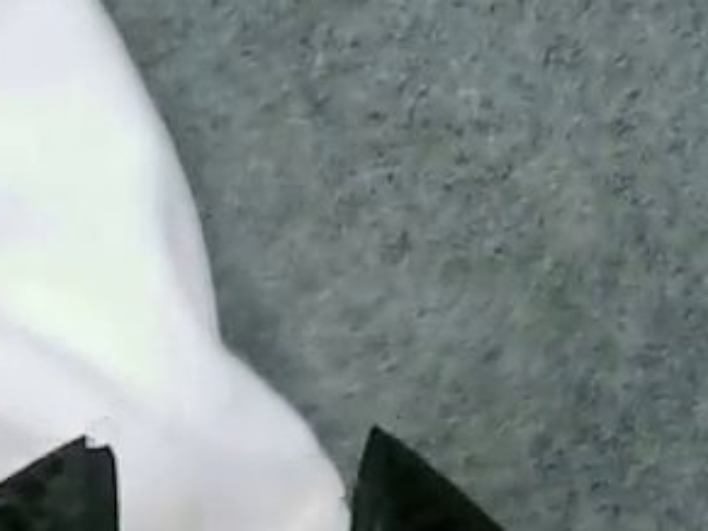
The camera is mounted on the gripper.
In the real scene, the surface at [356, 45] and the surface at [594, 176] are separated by 2.2 inches, point to point.
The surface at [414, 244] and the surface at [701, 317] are 2.6 inches apart.
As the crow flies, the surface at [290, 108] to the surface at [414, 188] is 1.2 inches.
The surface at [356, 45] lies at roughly 8.0 inches from the camera.
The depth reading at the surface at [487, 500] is 9.5 inches.
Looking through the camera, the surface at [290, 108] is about 7.9 inches away.
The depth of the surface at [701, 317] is 9.6 inches.
